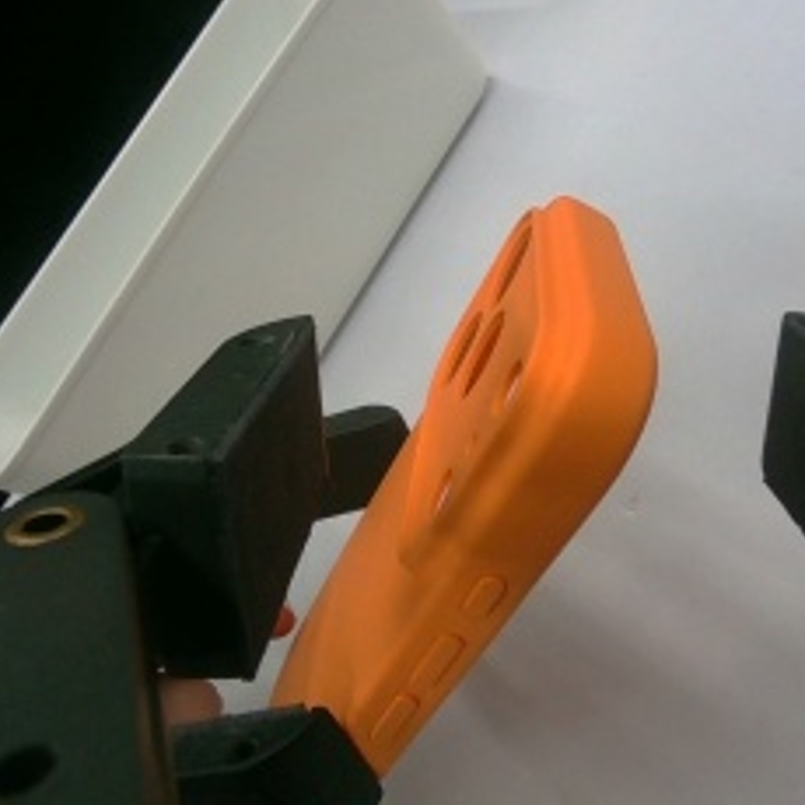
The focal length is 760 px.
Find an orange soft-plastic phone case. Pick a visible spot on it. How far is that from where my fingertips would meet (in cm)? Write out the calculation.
Where the fingertips would meet: pixel (552, 428), depth ≈ 11.2 cm
Orange soft-plastic phone case: pixel (516, 449), depth ≈ 9.1 cm
Forward = object depth - fingertip depth = 9.1 - 11.2 = -2.1 cm
Right of the fingertips ≈ -0.6 cm
Down from the fingertips ≈ 0.1 cm
Distance = √(forward² + right² + down²) = √((-2.1)² + (-0.6)² + 0.1²) = 2.2 cm
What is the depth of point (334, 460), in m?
0.183
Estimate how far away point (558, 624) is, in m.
0.225
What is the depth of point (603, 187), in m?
0.299
